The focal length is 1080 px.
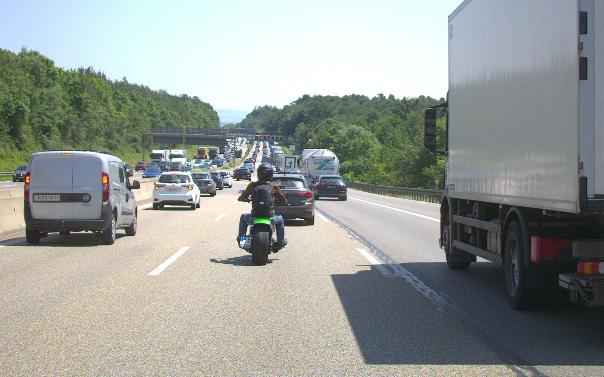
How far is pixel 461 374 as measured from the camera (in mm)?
8203

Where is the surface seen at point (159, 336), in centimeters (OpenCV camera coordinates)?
(-131, 140, 1005)

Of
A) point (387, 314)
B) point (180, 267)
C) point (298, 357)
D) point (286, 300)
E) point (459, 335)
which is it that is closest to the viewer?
point (298, 357)

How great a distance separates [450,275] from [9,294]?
672 cm

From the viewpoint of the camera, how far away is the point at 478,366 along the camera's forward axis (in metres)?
8.69

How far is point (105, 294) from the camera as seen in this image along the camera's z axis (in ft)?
43.3

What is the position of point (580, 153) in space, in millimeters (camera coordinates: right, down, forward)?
(2387, -261, 9173)

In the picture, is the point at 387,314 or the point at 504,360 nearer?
the point at 504,360

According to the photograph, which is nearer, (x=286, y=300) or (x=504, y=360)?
(x=504, y=360)

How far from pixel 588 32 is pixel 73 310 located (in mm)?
6149

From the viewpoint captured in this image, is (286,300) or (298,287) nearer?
(286,300)

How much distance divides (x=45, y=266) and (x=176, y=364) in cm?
903

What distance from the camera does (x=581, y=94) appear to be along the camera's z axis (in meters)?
9.24

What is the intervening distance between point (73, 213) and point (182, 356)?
40.3ft

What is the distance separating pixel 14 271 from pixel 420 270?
625 centimetres

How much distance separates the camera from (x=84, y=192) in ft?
68.1

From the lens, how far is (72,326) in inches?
414

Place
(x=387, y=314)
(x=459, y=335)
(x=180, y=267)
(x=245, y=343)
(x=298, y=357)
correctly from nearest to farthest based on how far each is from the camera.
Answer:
(x=298, y=357) < (x=245, y=343) < (x=459, y=335) < (x=387, y=314) < (x=180, y=267)

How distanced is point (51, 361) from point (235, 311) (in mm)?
3330

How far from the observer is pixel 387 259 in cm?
1952

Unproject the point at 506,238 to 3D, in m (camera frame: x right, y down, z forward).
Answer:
(2.52, 0.66, 13.16)

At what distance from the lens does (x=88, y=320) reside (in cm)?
1099

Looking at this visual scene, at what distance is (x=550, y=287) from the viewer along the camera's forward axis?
35.2ft
